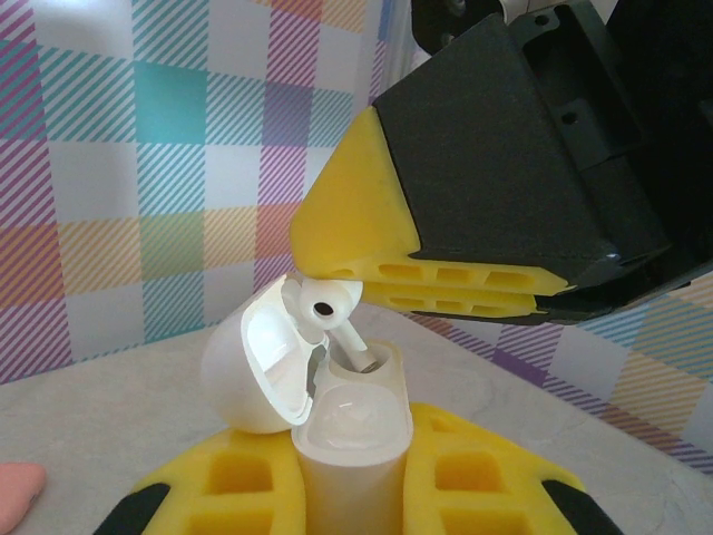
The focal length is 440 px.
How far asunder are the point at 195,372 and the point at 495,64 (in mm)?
521

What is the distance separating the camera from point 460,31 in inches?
5.83

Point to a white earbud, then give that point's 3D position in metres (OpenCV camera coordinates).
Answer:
[328, 301], at (-0.005, 0.007, 0.099)

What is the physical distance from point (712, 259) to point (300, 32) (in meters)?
0.640

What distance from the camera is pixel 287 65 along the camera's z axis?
0.615 m

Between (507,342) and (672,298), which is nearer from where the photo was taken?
(672,298)

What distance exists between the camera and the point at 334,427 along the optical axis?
7.6 cm

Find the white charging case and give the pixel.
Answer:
[353,434]

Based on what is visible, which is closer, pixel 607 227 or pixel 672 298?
pixel 607 227

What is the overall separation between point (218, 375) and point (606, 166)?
8.1 cm

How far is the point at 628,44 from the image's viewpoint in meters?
0.091

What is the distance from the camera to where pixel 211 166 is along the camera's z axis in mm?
583

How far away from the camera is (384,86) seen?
0.754 m

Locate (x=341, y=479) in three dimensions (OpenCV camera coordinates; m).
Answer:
(-0.001, 0.032, 0.067)

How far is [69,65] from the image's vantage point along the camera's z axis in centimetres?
43.5

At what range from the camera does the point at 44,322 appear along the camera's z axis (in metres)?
0.494

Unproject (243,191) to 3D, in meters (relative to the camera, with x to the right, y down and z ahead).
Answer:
(-0.155, -0.113, 0.633)

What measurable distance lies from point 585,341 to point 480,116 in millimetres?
641

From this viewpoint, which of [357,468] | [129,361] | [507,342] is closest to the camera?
[357,468]
